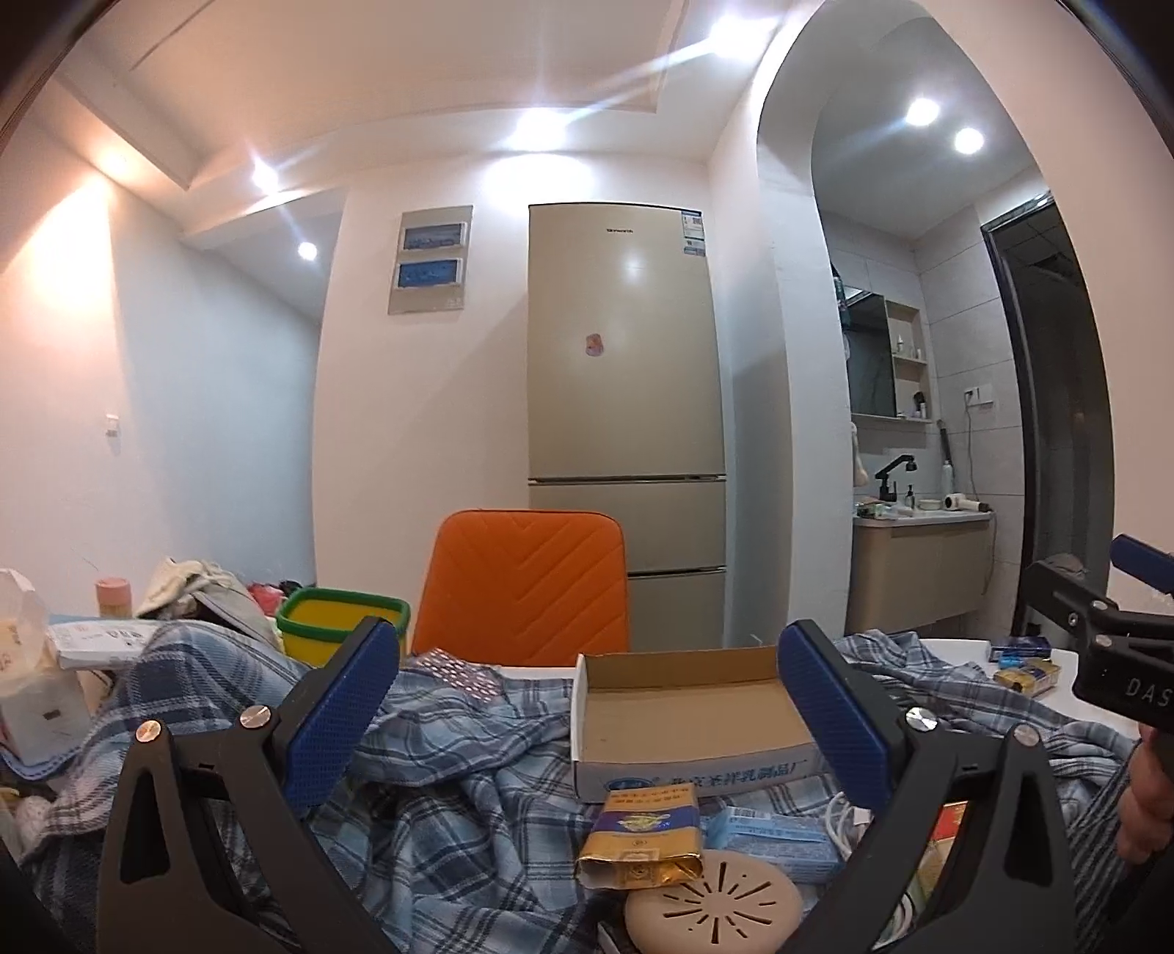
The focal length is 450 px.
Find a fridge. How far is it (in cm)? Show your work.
Position in the image: (621, 336)
Edge pixels: (528, 428), (721, 424)
Apparent size = √((721 - 528)² + (428 - 424)²) = 193 px
Real size ≈ 50.9 cm
Depth = focal length · real size / apparent size = 450 · 50.9 / 193 = 118.7 cm
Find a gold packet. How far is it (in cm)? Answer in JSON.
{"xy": [646, 833], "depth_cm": 17.1}
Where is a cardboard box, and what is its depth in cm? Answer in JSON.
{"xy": [715, 720], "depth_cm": 36.2}
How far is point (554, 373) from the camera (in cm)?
112.9
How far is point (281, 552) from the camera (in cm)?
281.0
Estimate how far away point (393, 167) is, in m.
1.579
